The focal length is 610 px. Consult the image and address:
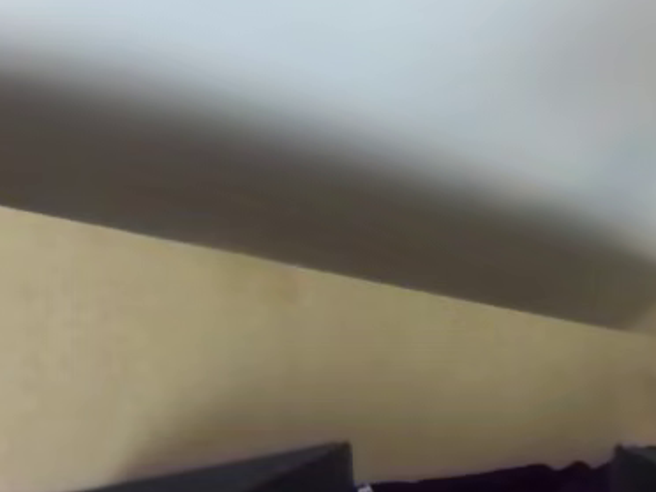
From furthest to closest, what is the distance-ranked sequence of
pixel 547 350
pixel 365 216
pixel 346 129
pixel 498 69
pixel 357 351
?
pixel 365 216 > pixel 346 129 > pixel 498 69 > pixel 547 350 > pixel 357 351

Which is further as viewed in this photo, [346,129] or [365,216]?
[365,216]

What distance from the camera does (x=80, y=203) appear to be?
1.958 feet

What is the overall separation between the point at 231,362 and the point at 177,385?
30mm

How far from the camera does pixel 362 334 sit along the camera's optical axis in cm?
32.0

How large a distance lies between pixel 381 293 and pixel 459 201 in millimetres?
296

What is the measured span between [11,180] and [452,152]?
435 millimetres

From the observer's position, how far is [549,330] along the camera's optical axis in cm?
38.1

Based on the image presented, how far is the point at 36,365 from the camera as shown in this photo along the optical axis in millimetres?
241

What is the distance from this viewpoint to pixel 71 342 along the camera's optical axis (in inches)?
9.95

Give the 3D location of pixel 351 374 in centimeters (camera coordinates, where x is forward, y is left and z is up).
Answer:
(30.5, -1.1, -6.5)

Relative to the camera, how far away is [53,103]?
47.1cm

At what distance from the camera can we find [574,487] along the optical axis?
30.9cm

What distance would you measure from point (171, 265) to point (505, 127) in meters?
0.327

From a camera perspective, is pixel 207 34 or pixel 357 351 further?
pixel 207 34

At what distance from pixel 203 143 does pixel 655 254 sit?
21.86 inches

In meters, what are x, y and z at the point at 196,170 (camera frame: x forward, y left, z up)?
(0.557, 0.124, 0.071)

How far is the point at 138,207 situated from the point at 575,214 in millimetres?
461

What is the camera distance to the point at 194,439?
10.05 inches

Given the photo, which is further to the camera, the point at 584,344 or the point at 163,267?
the point at 584,344

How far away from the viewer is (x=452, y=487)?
0.293 meters

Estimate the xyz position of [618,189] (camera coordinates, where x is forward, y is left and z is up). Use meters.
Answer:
(0.572, -0.294, 0.063)

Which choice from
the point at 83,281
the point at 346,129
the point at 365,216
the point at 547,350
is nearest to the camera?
the point at 83,281
